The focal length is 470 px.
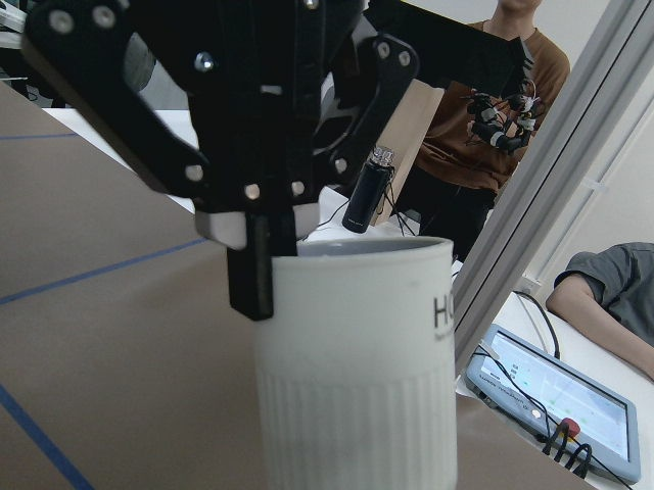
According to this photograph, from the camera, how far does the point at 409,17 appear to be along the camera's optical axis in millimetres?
1139

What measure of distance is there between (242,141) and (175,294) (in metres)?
0.48

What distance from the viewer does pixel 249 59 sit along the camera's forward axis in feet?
0.56

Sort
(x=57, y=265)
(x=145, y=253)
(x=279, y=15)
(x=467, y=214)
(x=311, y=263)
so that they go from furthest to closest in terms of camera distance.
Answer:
1. (x=467, y=214)
2. (x=145, y=253)
3. (x=57, y=265)
4. (x=311, y=263)
5. (x=279, y=15)

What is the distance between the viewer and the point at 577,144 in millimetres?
466

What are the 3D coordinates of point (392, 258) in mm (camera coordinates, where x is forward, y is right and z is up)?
(197, 27, -6)

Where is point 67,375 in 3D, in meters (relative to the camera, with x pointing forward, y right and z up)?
(0.455, -0.251, -0.127)

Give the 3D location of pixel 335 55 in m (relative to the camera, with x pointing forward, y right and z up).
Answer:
(0.216, 0.003, 0.086)

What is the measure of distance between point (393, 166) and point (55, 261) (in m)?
0.81

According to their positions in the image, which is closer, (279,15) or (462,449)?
(279,15)

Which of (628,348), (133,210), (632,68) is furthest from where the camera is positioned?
(628,348)

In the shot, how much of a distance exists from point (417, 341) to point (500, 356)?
758 mm

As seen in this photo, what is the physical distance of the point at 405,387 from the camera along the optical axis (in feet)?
0.67

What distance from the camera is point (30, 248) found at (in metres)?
0.60

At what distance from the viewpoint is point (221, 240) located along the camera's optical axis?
0.615ft

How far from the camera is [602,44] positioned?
1.440 feet

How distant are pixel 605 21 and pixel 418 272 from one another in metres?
0.39

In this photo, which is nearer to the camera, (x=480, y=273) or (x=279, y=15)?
(x=279, y=15)

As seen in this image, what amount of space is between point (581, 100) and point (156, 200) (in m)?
0.65

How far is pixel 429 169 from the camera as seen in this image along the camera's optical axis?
1588 millimetres

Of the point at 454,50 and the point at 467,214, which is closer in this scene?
the point at 454,50

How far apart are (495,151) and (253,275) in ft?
4.94

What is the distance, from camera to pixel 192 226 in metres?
0.78
